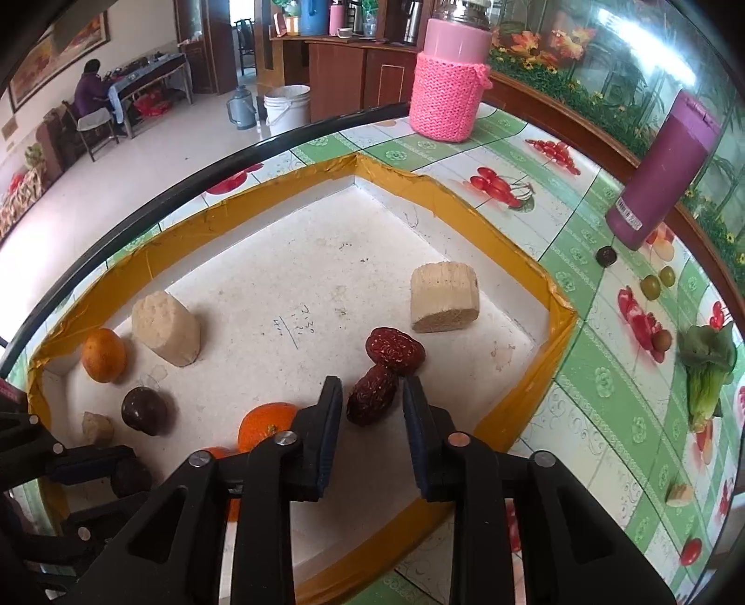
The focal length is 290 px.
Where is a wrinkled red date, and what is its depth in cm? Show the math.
Position in the image: (389, 347)
Opposite edges: (368, 337), (421, 363)
Size in the image = sqrt((421 - 368)^2 + (363 - 337)^2) = 59 px
Physical size: about 2.8 cm
Depth = focal length * physical size / size in the image = 290 * 2.8 / 59 = 13.8 cm
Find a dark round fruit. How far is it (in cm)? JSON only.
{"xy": [143, 408], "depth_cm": 10.3}
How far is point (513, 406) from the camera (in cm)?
10.3
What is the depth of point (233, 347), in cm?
14.3
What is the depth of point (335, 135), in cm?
25.9
